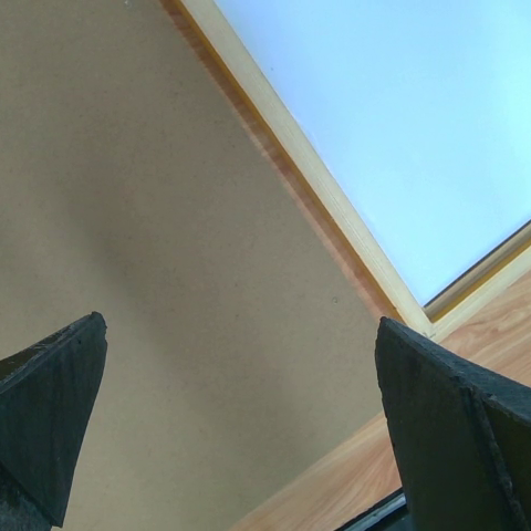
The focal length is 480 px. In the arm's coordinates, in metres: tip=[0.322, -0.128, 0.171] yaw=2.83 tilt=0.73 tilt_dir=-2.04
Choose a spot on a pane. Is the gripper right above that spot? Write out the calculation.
Pane: at (464, 102)
Going straight down, the gripper lands at: (204, 254)
Offset right in the image ≈ 0.167 m
Offset up in the image ≈ 0.099 m
Image right, in the arm's axes = (cos(yaw), sin(yaw)) = (cos(2.83), sin(2.83)) = (-0.952, 0.307)
Image up, in the arm's axes = (-sin(yaw), cos(yaw)) = (-0.307, -0.952)
Move = offset right · image right + offset up · image up = 0.167 · (-0.952, 0.307) + 0.099 · (-0.307, -0.952) = (-0.189, -0.043) m
New position = tip + move = (0.322, -0.128) + (-0.189, -0.043) = (0.133, -0.171) m
Distance to move = √((-0.189)² + (-0.043)²) = 0.194 m
Lined up (within 0.02 m)? 0.194 ≥ 0.02, so no
